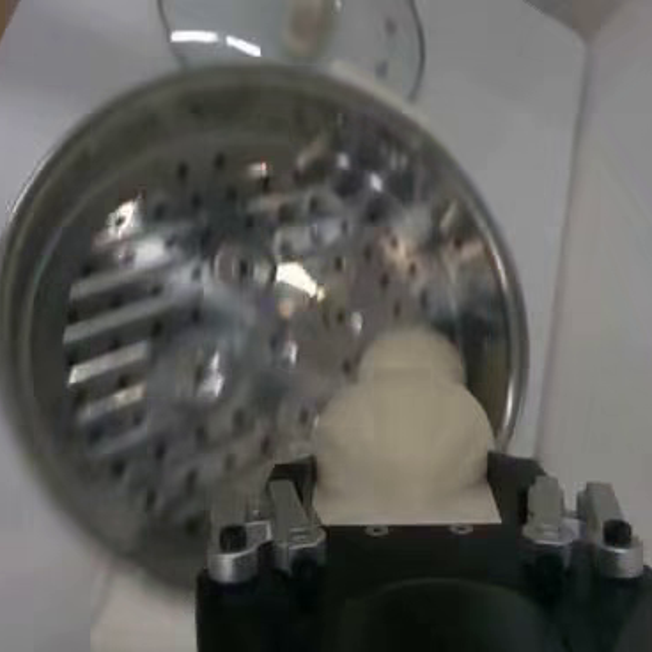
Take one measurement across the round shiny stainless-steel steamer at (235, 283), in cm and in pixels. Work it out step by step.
Actual size ≈ 22.6 cm
Edge pixels: (146, 85), (306, 439)
Apparent size = √((306 − 146)² + (439 − 85)²) = 388 px
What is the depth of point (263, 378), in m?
0.375
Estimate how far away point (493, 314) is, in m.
0.393
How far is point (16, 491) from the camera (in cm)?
43.4
